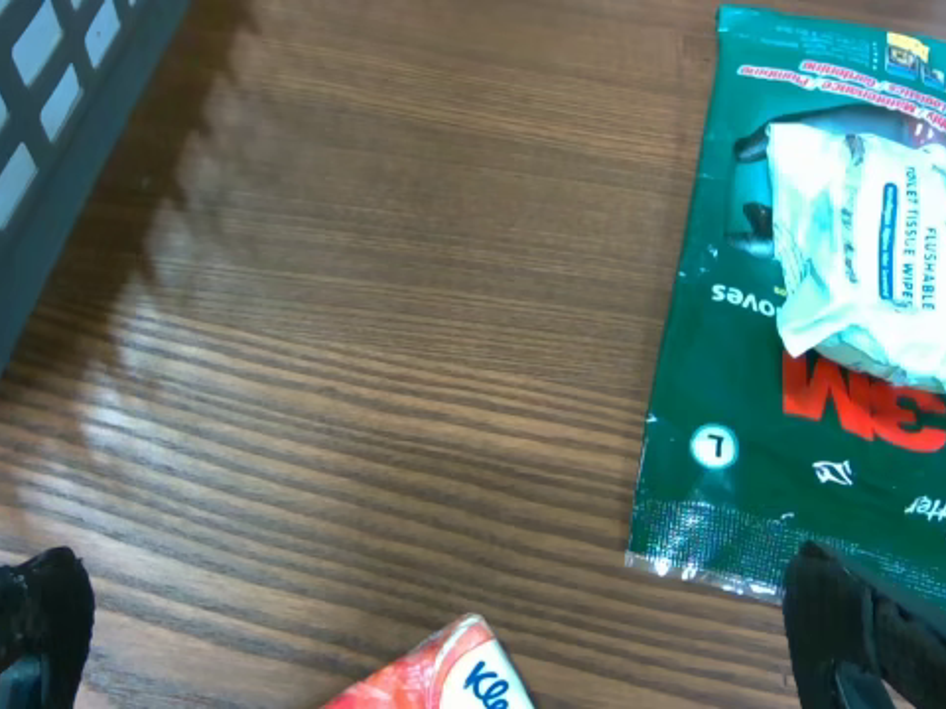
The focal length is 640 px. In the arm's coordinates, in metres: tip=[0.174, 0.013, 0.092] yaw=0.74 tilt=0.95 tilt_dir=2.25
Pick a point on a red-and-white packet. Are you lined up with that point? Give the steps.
Red-and-white packet: pixel (454, 676)
Spot straight below the gripper: (417, 638)
Error right in the picture ≈ 0.010 m
Error up in the picture ≈ -0.012 m
Picture right, in the arm's axes = (cos(yaw), sin(yaw)) = (cos(0.74), sin(0.74)) = (0.738, 0.674)
Picture up, in the arm's axes = (-sin(yaw), cos(yaw)) = (-0.674, 0.738)
Move = error right × picture right + error up × picture up = 0.010 × (0.738, 0.674) + (-0.012) × (-0.674, 0.738) = (0.015, -0.002) m
Target = tip + move = (0.174, 0.013) + (0.015, -0.002) = (0.189, 0.011) m
Distance to move = √(0.015² + (-0.002)²) = 0.015 m
Lined up (within 0.02 m)? 0.015 < 0.02, so yes
